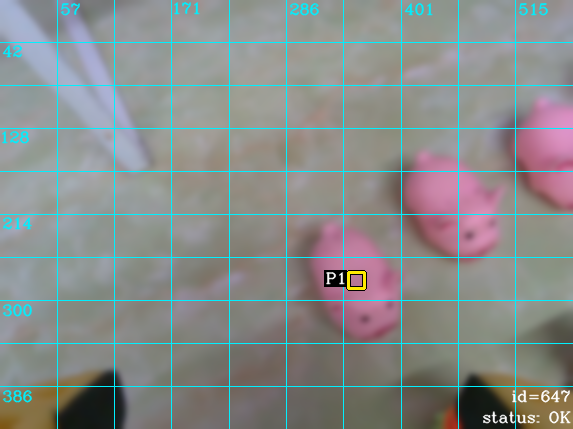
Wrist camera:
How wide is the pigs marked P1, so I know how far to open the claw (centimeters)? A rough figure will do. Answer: 3 centimeters
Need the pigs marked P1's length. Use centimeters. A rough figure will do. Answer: 5 centimeters
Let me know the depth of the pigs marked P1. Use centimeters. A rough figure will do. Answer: 16 centimeters
